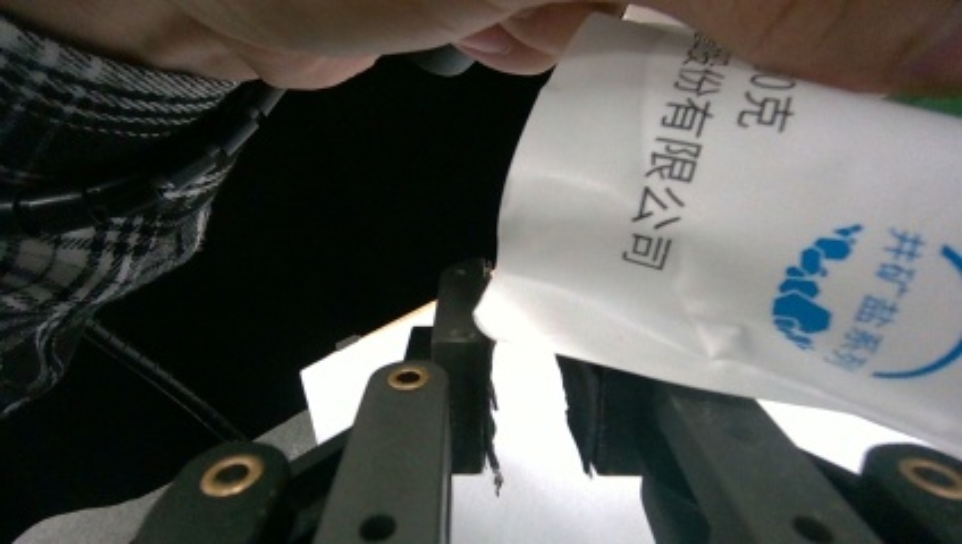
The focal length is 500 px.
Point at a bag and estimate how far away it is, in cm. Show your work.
Position in the image: (724, 227)
Edge pixels: (715, 390), (794, 80)
Apparent size = √((794 - 715)² + (390 - 80)²) = 320 px
Actual size ≈ 4.0 cm
Depth = focal length × actual size / apparent size = 500 × 4.0 / 320 = 6.2 cm
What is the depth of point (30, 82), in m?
0.123
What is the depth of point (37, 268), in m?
0.169
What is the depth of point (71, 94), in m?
0.128
